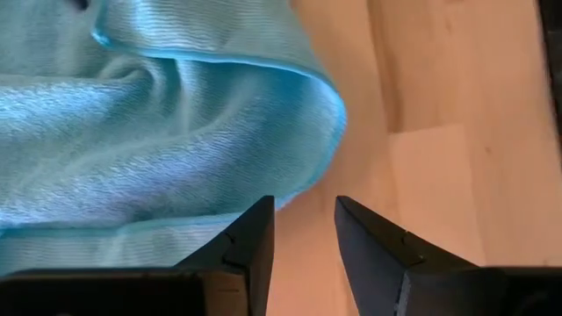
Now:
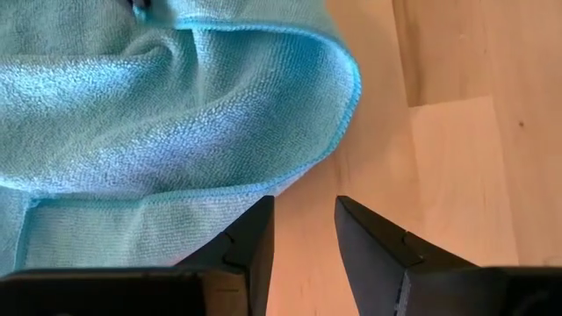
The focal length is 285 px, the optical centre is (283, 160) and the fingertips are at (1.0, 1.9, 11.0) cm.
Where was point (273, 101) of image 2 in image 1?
[259, 128]
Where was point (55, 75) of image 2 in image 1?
[24, 98]
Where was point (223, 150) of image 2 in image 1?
[208, 177]
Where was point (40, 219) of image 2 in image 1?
[2, 250]
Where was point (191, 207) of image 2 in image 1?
[175, 236]
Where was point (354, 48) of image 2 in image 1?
[337, 81]
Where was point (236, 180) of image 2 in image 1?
[222, 207]
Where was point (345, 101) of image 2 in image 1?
[330, 130]
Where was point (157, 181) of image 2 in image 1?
[138, 209]
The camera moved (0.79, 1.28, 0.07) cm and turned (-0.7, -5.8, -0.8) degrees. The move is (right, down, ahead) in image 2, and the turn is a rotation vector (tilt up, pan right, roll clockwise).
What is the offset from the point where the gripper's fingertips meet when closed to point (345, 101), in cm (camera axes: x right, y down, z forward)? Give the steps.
Match in image 1: (330, 130)
Lens distortion: small
With the camera's turn undone = (330, 130) rotated by (0.7, 5.8, 0.8) degrees = (361, 127)
Disparity in y = 127 - 101 = 26 px
Pixels from centre = 127 - 160 = -33 px
Depth = (focal length * move down - pixels from centre * move ahead) / disparity = (285 * 1.28 - (-33) * 0.07) / 26 = (364.8 - (-2.31)) / 26 = 367.11 / 26 = 14.1 cm
Right of the camera = (x - centre x) * depth / focal length = (345 - 283) * 14.1 / 285 = 3.1 cm
Down from the camera = (y - centre y) * depth / focal length = (101 - 160) * 14.1 / 285 = -2.9 cm
From the fingertips = (right, down, depth) - fingertips = (3.1, -2.9, 14.1) - (1.0, 1.9, 11.0) = (2.1, -4.8, 3.1) cm
Between the fingers? no
